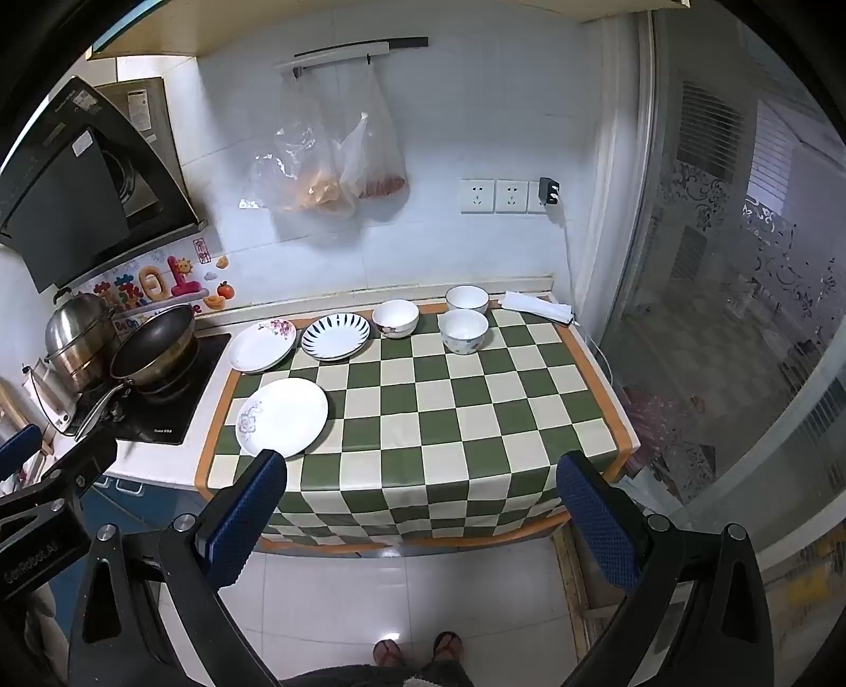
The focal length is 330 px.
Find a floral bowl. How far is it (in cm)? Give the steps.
Location: (395, 317)
Edge pixels: (372, 319), (418, 319)
Apparent size = 418 - 372 = 46 px
Real size ≈ 11.2 cm
Distance from the camera = focal length × real size / apparent size = 330 × 11.2 / 46 = 80.3 cm
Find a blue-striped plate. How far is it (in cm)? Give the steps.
Location: (336, 336)
Edge pixels: (302, 344), (370, 329)
Apparent size = √((370 - 302)² + (344 - 329)²) = 70 px
Real size ≈ 17.7 cm
Distance from the camera = focal length × real size / apparent size = 330 × 17.7 / 70 = 83.4 cm
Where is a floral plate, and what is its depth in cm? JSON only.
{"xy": [263, 345], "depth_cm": 81.8}
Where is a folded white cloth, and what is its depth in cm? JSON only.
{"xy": [537, 305], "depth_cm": 83.4}
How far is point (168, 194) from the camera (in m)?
0.52
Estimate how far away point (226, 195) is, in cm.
64.9
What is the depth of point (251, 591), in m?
0.93
